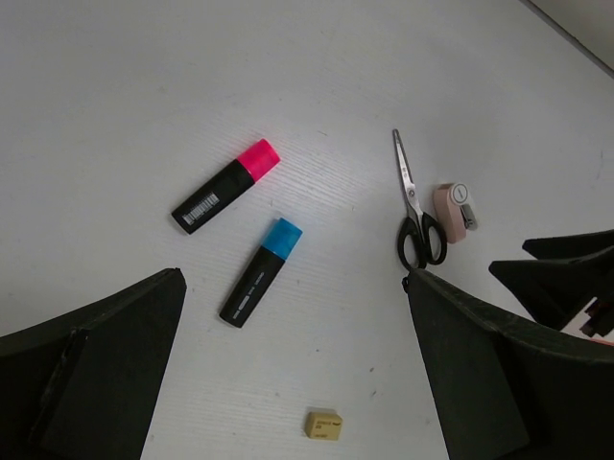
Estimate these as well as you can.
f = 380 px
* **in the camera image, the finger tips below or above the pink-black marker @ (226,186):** Below
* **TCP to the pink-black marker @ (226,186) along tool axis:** 151 mm
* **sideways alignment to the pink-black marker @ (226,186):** Left by 64 mm
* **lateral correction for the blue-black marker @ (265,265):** Left by 33 mm
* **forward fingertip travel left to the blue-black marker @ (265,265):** 108 mm
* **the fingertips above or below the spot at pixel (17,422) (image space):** Above
